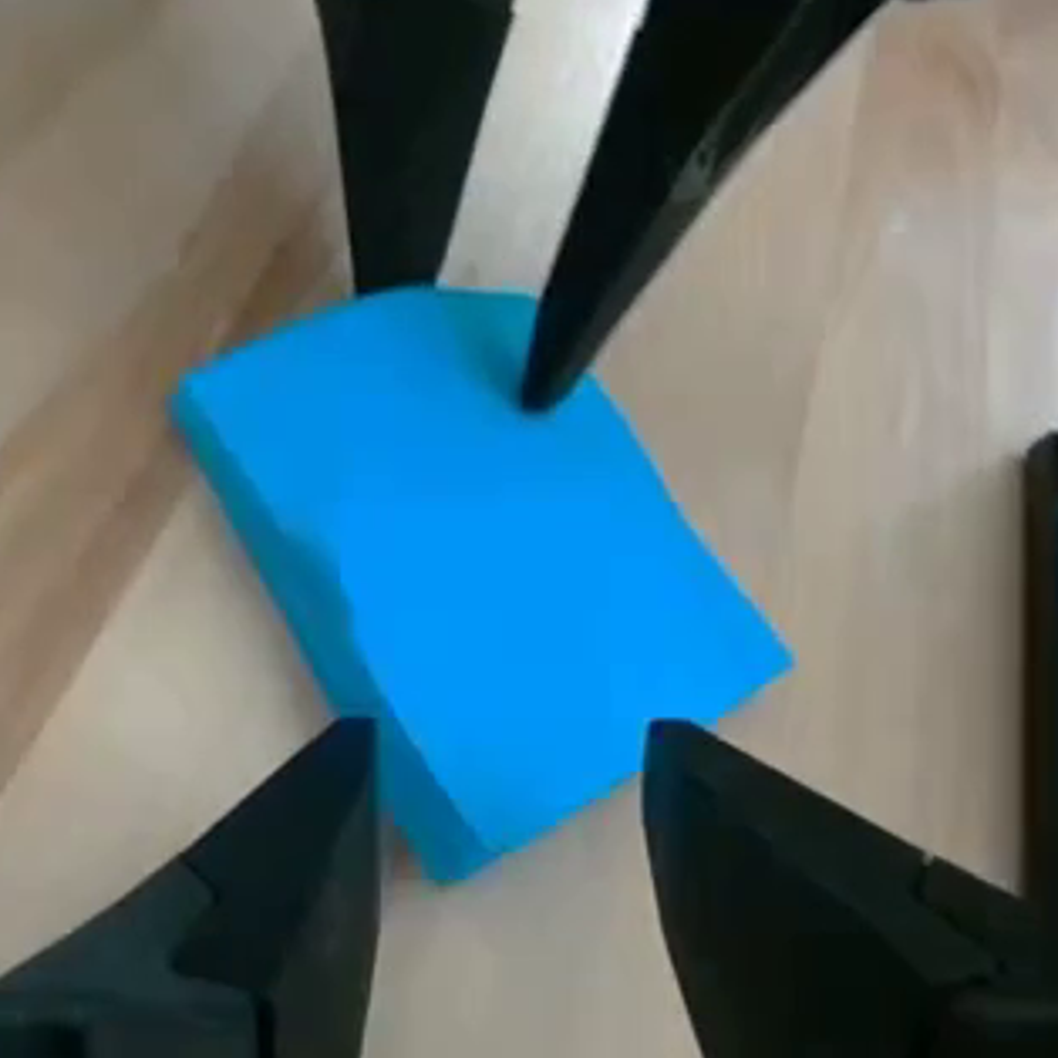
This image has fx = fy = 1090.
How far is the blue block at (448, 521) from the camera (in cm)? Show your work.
True size ~ 7.5 cm
Endpoints: (315, 318), (619, 780)
Size in the image = sqrt((619 - 315)**2 + (780 - 318)**2) = 553 px
Depth = focal length * true size / size in the image = 1090 * 7.5 / 553 = 14.8 cm
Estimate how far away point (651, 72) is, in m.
0.128
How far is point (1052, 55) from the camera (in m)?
0.359
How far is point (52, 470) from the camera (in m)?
0.140
